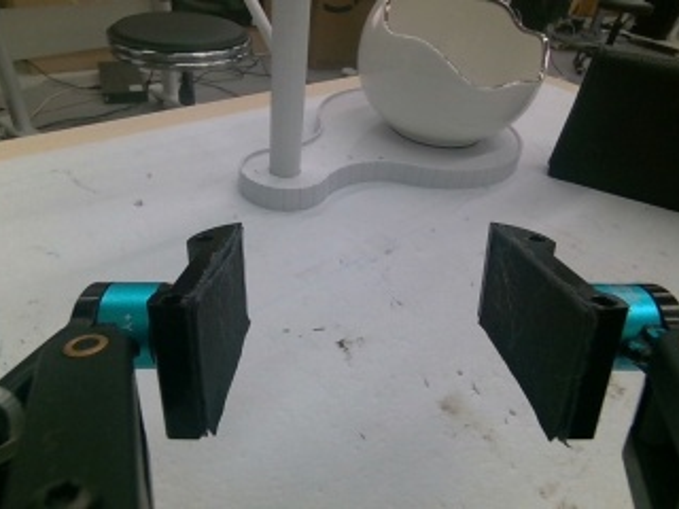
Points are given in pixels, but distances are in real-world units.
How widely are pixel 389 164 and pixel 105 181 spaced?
0.618 ft

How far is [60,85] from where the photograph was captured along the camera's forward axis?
2.036m

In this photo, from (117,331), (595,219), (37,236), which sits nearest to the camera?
(117,331)

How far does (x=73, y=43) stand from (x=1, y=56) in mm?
288

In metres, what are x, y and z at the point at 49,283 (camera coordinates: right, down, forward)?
(-0.138, 0.014, 0.214)

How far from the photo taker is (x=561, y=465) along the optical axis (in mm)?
173

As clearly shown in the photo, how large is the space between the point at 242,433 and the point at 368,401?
0.165ft

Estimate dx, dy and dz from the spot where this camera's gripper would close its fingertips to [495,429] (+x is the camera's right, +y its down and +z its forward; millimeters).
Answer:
(55, 61, 68)

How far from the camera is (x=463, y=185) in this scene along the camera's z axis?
1.090 ft

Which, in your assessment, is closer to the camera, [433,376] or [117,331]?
[117,331]

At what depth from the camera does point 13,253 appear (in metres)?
0.227

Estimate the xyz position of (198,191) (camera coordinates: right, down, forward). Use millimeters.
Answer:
(-90, -40, 291)

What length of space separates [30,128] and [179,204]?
1.621m

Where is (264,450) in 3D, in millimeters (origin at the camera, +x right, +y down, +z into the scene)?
(-27, 70, 163)

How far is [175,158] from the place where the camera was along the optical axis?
323mm

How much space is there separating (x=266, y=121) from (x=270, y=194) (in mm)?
134

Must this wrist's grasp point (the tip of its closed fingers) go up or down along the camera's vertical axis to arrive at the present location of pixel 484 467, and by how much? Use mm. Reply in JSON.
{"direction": "down", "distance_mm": 70}

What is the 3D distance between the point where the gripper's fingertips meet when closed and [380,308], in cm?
11.6

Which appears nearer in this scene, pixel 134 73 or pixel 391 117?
pixel 391 117

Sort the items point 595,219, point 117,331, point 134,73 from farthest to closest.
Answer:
point 134,73
point 595,219
point 117,331

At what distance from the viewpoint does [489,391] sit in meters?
0.196

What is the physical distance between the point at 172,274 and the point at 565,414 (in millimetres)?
194

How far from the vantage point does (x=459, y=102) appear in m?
0.304

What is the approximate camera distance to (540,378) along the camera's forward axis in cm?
8.6

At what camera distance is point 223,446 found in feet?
0.533

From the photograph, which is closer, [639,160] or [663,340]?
[663,340]

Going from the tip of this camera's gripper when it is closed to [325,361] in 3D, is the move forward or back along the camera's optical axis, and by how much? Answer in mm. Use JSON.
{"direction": "forward", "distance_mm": 84}
